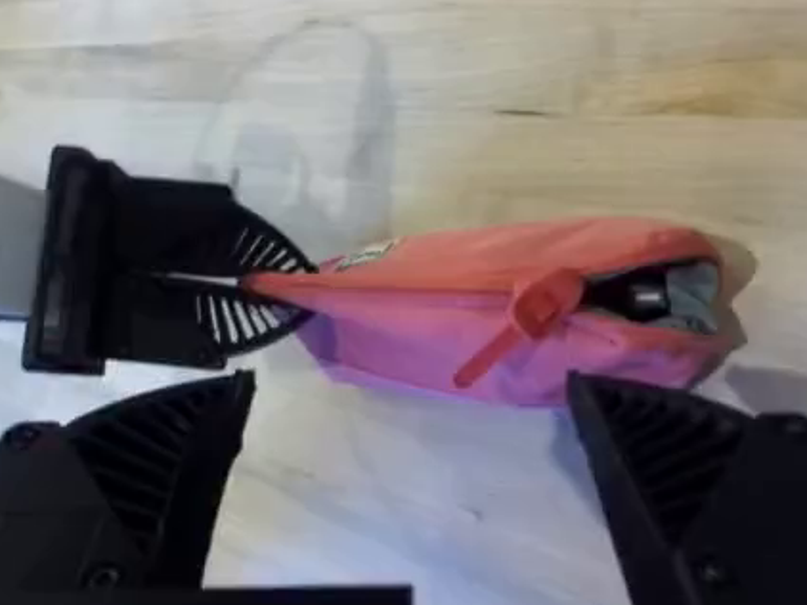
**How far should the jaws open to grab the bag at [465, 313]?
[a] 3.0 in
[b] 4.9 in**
[a] 3.0 in

